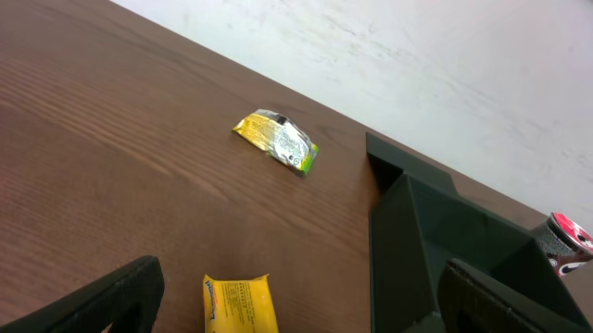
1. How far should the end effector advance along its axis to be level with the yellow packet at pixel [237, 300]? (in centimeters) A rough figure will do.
The remaining forward travel before the fingers are even with the yellow packet at pixel [237, 300] is 8 centimeters.
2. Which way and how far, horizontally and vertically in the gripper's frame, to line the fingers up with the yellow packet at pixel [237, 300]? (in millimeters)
Aligning the claw with the yellow packet at pixel [237, 300] in the gripper frame takes 44 millimeters left and 110 millimeters down.
